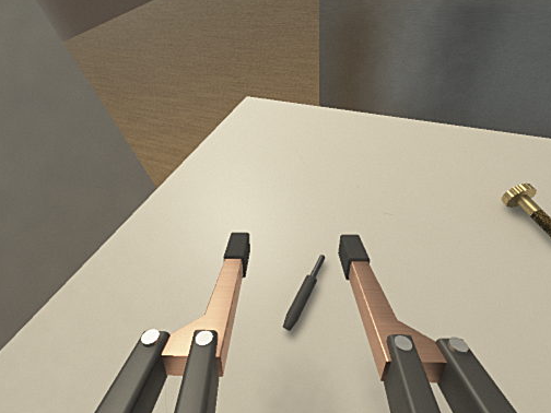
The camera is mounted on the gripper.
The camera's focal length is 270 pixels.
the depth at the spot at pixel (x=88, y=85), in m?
0.498 m
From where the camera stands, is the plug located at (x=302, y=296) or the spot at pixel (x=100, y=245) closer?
the plug located at (x=302, y=296)
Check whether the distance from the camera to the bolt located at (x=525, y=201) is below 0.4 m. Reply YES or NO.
YES
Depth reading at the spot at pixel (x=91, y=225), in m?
0.575 m
